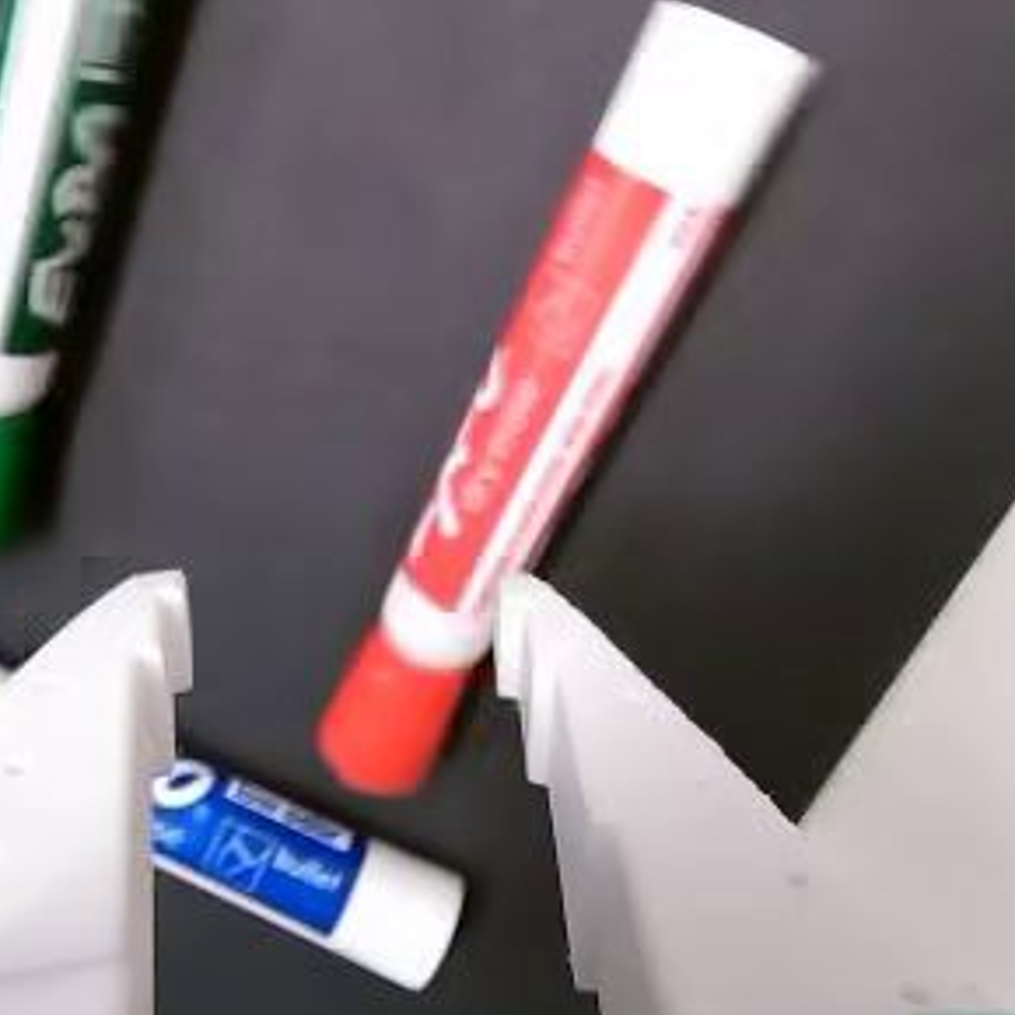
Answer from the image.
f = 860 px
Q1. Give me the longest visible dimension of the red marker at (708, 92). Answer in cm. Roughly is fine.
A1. End to end, the red marker at (708, 92) spans about 13 centimetres.

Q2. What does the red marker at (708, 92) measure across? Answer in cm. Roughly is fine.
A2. For the red marker at (708, 92), the width is 2 centimetres.

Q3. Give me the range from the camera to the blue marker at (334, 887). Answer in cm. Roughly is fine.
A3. The z-distance from the camera to the blue marker at (334, 887) is 16 centimetres.

